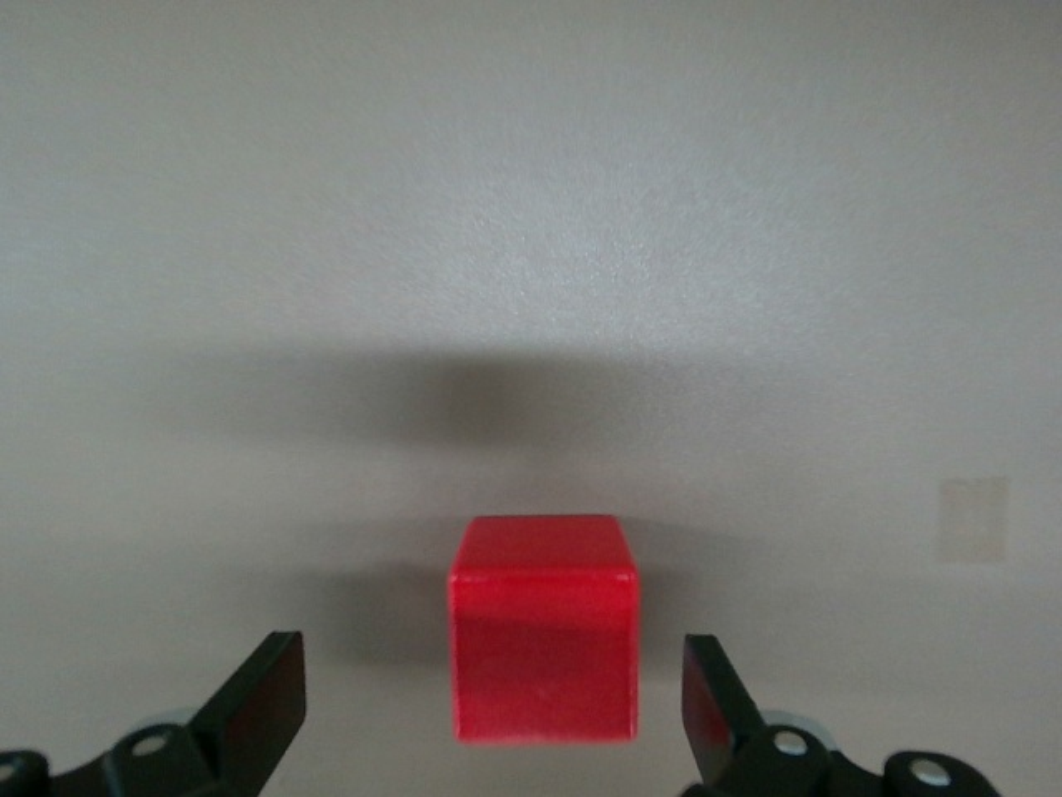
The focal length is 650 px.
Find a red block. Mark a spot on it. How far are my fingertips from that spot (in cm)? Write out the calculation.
Where the fingertips would meet: pixel (495, 649), depth ≈ 16.4 cm
Red block: pixel (543, 588), depth ≈ 17.5 cm
Ahead = object depth − fingertip depth = 17.5 − 16.4 = 1.1 cm
Right of the fingertips ≈ 1.2 cm
Down from the fingertips ≈ -1.2 cm
Straight-line distance = √(ahead² + right² + down²) = √(1.1² + 1.2² + (-1.2)²) = 2.0 cm
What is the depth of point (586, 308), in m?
0.208
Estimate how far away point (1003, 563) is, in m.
0.219
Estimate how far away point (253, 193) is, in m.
0.204
